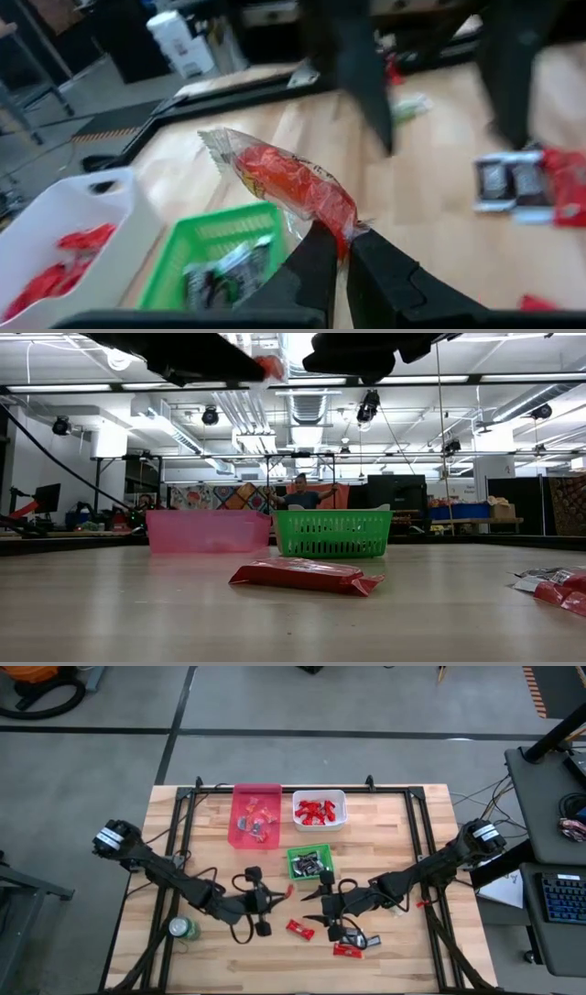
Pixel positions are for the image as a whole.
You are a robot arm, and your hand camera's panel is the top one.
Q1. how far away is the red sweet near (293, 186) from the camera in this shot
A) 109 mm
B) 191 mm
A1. A)

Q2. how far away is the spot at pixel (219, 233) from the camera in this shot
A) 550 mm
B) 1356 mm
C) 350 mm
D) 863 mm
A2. C)

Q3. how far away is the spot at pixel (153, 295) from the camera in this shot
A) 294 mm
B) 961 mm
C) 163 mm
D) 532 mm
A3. A)

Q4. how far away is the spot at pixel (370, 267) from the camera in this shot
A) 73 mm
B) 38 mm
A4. A)

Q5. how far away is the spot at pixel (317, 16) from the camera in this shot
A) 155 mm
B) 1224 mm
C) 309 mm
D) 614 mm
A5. A)

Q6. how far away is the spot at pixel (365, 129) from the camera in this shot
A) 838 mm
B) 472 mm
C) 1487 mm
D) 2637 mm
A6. B)

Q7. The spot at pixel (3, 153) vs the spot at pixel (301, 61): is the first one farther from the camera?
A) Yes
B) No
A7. A)

